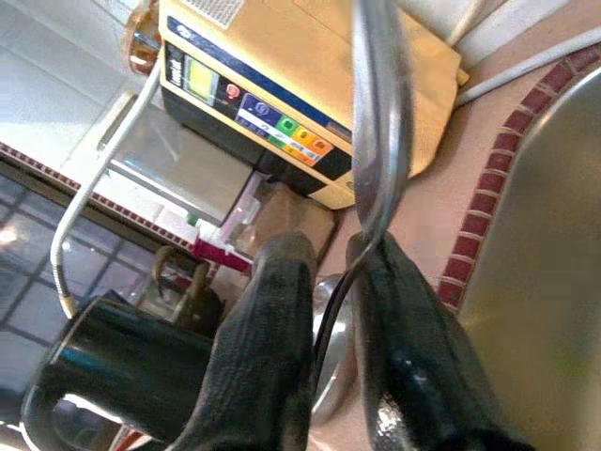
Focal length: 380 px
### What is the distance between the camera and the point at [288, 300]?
Estimated at 6.7 cm.

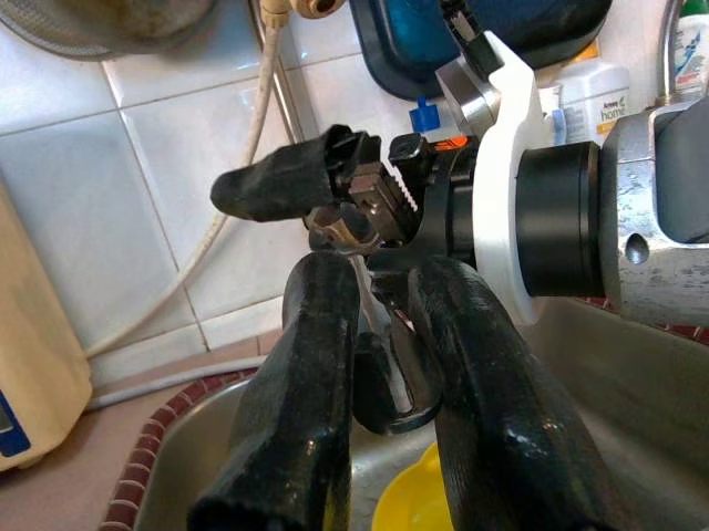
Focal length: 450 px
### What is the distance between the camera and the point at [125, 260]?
Estimated at 46.5 cm.

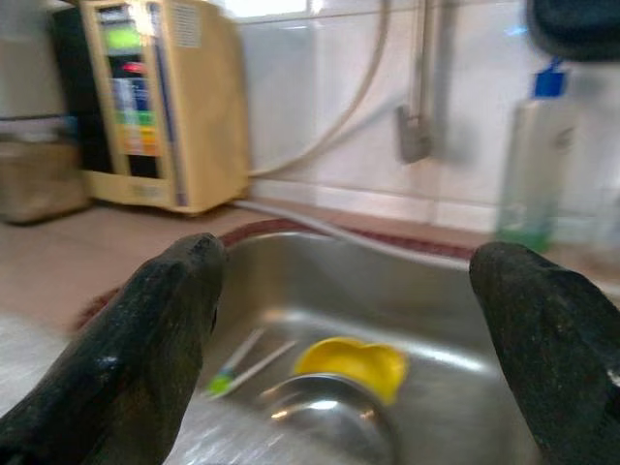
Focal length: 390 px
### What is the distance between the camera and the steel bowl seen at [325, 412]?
Estimated at 39.6 cm.

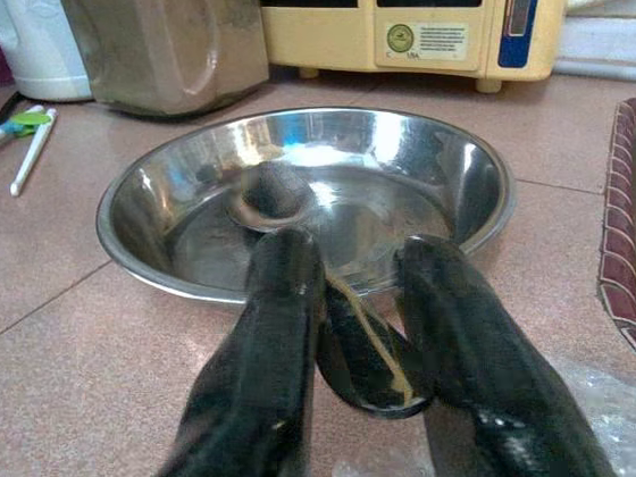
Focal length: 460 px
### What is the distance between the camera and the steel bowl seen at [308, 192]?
Estimated at 22.7 cm.

